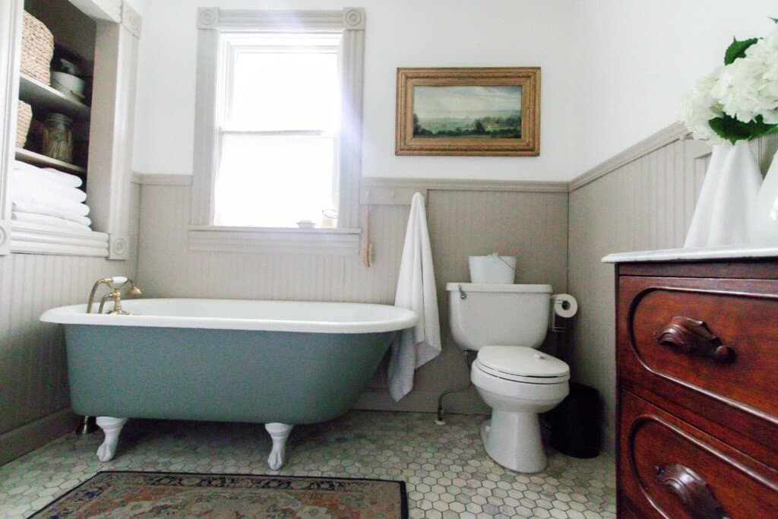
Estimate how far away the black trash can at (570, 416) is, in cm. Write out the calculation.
Edges: (574, 382), (575, 457)
True size ~ 31.6 cm
Size in pixels = sqrt((575 - 574)**2 + (457 - 382)**2) = 75 px
Focal length ~ 350 px
Depth = focal length * true size / size in pixels = 350 * 31.6 / 75 = 147.5 cm
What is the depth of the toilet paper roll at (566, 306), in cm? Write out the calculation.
Edges: (551, 306), (578, 306)
True size ~ 12.5 cm
Size in pixels = 578 - 551 = 27 px
Depth = focal length * true size / size in pixels = 350 * 12.5 / 27 = 162.0 cm
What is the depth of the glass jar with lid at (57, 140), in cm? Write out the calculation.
Edges: (60, 113), (57, 159)
True size ~ 23.1 cm
Size in pixels = sqrt((60 - 57)**2 + (159 - 113)**2) = 46 px
Depth = focal length * true size / size in pixels = 350 * 23.1 / 46 = 175.8 cm
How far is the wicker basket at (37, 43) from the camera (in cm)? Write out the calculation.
Edges: (25, 10), (48, 85)
True size ~ 34.3 cm
Size in pixels = sqrt((48 - 25)**2 + (85 - 10)**2) = 78 px
Depth = focal length * true size / size in pixels = 350 * 34.3 / 78 = 153.9 cm
